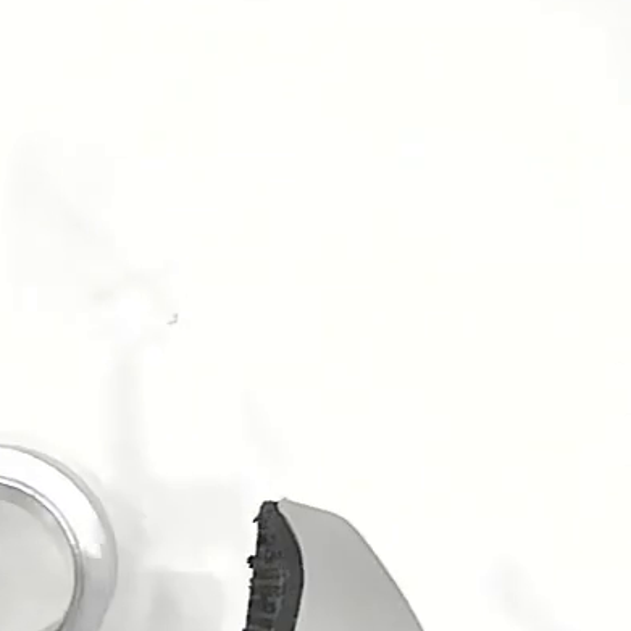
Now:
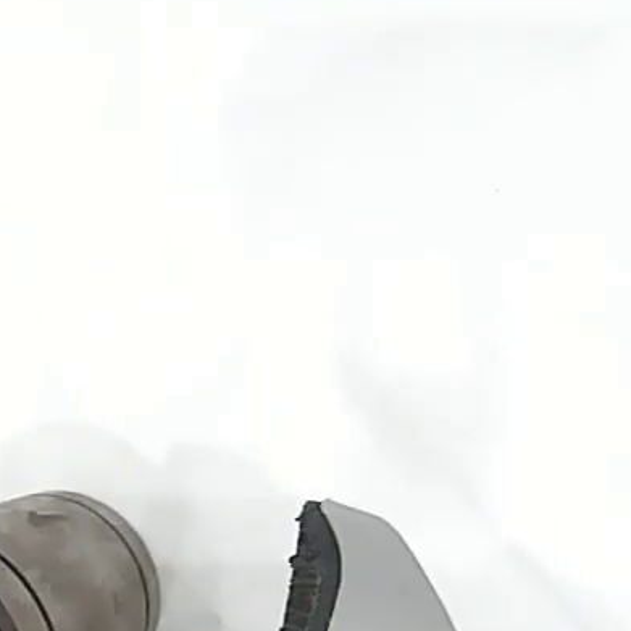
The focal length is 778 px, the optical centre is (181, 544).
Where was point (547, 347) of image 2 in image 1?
[134, 146]
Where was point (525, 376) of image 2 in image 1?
[107, 169]
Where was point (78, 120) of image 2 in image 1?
out of view
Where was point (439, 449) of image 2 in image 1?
[10, 221]
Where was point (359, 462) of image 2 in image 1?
out of view
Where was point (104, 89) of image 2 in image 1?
out of view
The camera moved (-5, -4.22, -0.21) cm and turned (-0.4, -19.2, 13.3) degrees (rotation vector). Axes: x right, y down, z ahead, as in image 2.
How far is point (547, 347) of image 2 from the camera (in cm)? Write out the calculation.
Match in image 1: (134, 146)
Lens distortion: too large to triangulate
Depth ≈ 15.0 cm
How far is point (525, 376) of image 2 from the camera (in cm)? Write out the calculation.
Match in image 1: (107, 169)
Lens distortion: too large to triangulate
Depth ≈ 15.2 cm
